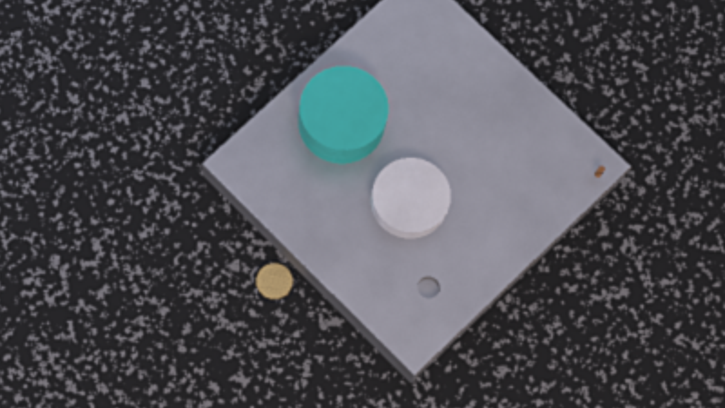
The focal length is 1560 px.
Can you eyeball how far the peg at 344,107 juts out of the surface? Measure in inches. 0.9 inches
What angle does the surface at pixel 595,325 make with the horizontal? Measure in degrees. 0°
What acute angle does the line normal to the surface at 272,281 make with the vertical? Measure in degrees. 0°
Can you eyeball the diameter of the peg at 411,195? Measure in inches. 1.8 inches
